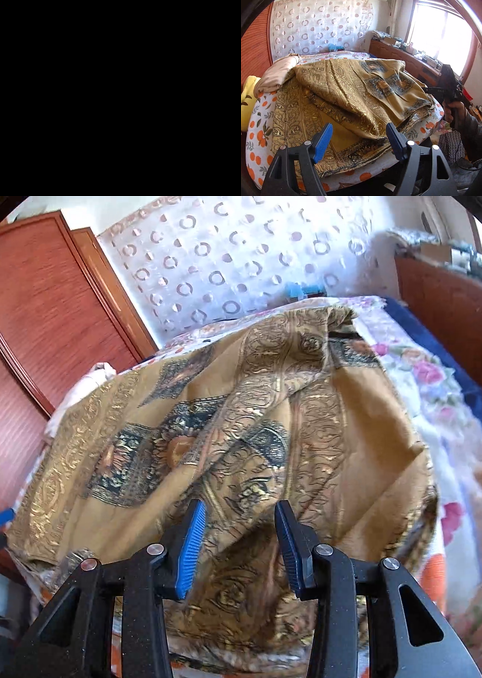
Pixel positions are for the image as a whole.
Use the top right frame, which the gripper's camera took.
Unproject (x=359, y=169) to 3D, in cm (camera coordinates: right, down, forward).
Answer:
(0.1, 11.5, 12.6)

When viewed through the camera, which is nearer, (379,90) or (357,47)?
(379,90)

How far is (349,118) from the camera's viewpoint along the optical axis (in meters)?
0.182

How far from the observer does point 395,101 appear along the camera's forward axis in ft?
0.756

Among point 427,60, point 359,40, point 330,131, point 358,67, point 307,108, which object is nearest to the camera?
point 330,131

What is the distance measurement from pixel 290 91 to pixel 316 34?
1901 mm

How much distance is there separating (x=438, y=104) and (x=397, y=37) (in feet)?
6.796

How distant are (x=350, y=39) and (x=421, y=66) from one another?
1593mm

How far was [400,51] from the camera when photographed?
4.432 feet

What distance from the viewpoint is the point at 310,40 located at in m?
1.428

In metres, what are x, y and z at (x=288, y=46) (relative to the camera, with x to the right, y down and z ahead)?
(-1.455, -1.123, 1.252)

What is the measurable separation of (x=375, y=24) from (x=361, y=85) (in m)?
2.345

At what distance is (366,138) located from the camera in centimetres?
16.5

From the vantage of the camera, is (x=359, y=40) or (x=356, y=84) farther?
(x=359, y=40)

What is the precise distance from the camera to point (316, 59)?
1041 millimetres

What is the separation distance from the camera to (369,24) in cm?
161.7

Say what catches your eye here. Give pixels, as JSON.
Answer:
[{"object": "bed", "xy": [260, 120]}]

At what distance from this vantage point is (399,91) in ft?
0.919
